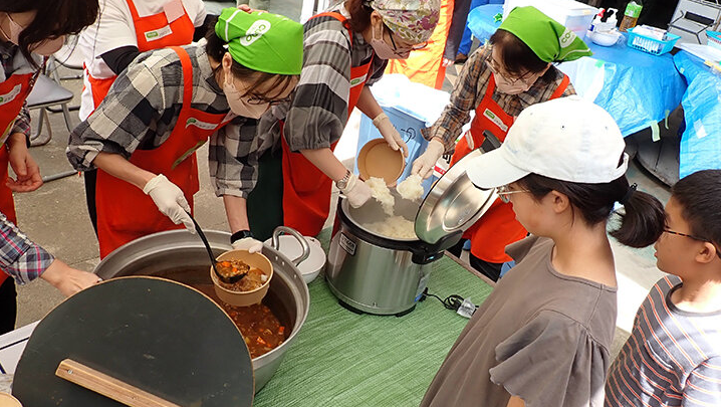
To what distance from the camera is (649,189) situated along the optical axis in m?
4.82

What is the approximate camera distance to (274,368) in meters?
1.28

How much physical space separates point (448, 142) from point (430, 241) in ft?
3.41

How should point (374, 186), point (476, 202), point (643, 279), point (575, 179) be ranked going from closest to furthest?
1. point (575, 179)
2. point (476, 202)
3. point (374, 186)
4. point (643, 279)

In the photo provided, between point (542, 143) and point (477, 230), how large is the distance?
1.34 metres

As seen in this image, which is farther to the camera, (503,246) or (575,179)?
(503,246)

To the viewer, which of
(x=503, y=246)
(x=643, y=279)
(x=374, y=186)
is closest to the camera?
(x=374, y=186)

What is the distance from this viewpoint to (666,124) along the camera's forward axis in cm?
493

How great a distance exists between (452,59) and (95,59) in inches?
160

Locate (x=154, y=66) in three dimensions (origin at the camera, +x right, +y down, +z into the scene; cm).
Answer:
(-56, -37, 146)

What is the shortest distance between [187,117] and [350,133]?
2.54m

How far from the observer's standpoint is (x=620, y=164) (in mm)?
1112

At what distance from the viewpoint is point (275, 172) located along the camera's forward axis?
2213 mm

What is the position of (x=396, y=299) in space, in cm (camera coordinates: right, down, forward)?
(11, 30, 168)

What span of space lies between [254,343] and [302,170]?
36.7 inches

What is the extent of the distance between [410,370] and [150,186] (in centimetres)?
91

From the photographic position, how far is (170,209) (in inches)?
59.6

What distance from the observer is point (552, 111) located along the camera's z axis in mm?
1057

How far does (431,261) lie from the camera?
1.61m

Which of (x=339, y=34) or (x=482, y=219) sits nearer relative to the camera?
(x=339, y=34)

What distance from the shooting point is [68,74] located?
16.1 feet

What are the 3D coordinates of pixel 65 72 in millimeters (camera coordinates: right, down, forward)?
(-2694, -1194, 4982)

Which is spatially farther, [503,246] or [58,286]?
[503,246]
